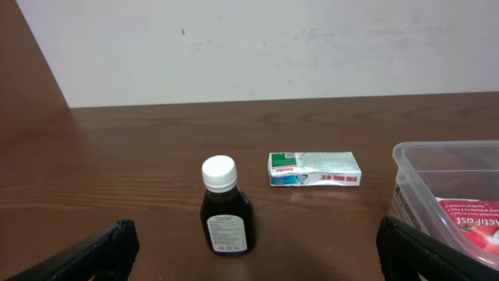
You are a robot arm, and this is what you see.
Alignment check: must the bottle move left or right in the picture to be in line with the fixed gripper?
right
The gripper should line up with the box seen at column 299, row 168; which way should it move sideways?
right
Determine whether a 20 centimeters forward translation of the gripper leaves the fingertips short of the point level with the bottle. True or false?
False.
